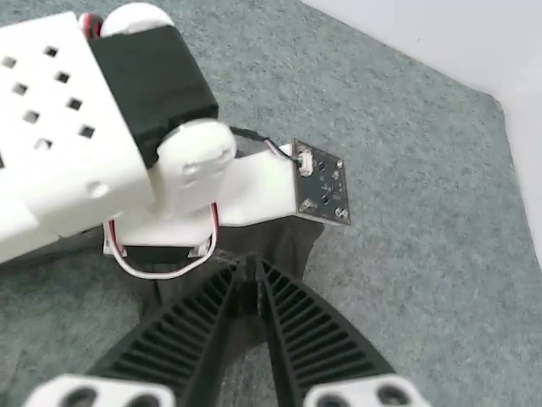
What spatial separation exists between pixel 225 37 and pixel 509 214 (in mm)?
428

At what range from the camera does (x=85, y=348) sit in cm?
25.1

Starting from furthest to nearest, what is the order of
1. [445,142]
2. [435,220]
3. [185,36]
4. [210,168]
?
[445,142]
[435,220]
[185,36]
[210,168]

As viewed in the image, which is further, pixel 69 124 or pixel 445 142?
pixel 445 142

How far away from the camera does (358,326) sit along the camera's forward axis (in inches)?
13.67

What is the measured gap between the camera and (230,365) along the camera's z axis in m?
0.284

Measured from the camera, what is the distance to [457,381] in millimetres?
372

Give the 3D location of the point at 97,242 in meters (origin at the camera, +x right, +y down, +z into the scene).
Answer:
(-0.130, 0.027, 0.274)

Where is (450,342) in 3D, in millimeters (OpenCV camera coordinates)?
(173, 139, 387)

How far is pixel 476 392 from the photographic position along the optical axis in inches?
14.81

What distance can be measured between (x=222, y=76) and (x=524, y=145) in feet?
1.554

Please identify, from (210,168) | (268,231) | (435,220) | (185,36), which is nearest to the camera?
(210,168)

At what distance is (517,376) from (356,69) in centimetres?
39.9

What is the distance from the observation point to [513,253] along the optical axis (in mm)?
488

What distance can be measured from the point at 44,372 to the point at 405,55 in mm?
560

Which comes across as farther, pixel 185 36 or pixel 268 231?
pixel 185 36

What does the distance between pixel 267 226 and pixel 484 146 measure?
39.7 centimetres

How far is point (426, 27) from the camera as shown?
0.545 m

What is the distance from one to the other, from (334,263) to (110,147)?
0.286 meters

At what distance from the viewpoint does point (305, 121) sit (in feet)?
1.369

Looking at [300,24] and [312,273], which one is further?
[300,24]

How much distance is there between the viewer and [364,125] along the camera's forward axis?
1.503 feet

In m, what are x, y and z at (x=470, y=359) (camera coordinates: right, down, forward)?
(0.194, 0.158, 0.390)
